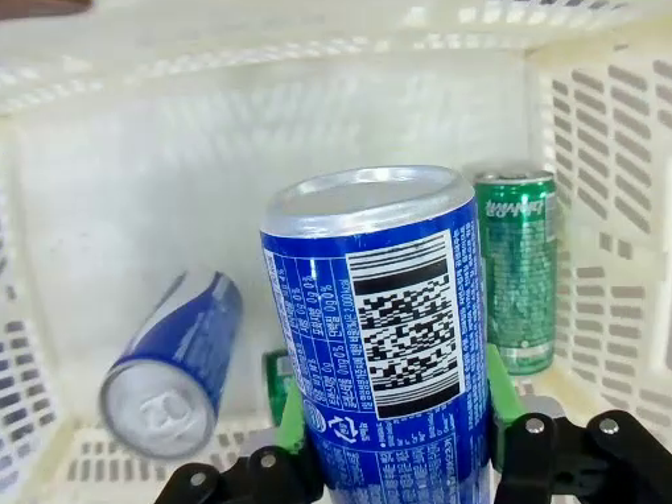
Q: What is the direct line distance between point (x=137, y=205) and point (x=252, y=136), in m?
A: 0.086 m
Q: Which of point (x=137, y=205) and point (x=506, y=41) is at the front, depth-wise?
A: Point (x=506, y=41) is nearer the lens.
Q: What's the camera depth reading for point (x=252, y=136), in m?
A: About 0.286 m from the camera.
